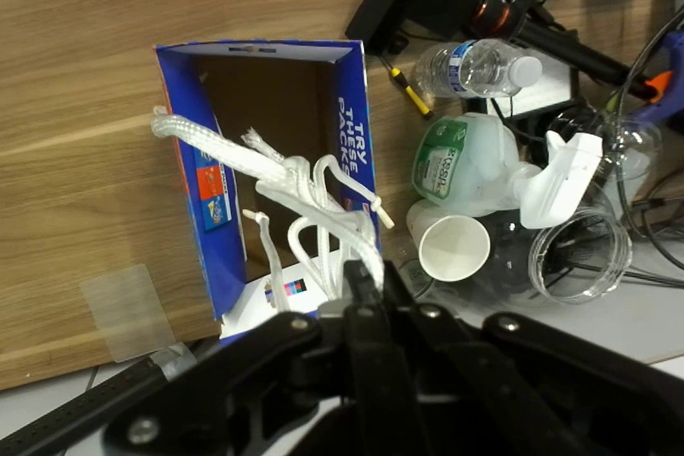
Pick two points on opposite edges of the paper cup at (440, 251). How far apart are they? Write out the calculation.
Real span ≈ 8.5 cm
Edge pixels: (431, 276), (456, 214)
Span in pixels = √((456 - 431)² + (276 - 214)²) = 67 px
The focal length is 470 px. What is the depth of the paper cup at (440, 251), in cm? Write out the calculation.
Distance = focal length · real span / span in pixels = 470 · 8.5 / 67 = 59.6 cm
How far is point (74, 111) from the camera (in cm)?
57.9
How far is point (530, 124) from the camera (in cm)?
64.7
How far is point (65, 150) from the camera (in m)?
0.59
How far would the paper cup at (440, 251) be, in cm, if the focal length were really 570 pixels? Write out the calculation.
Distance = focal length · real span / span in pixels = 570 · 8.5 / 67 = 72.3 cm
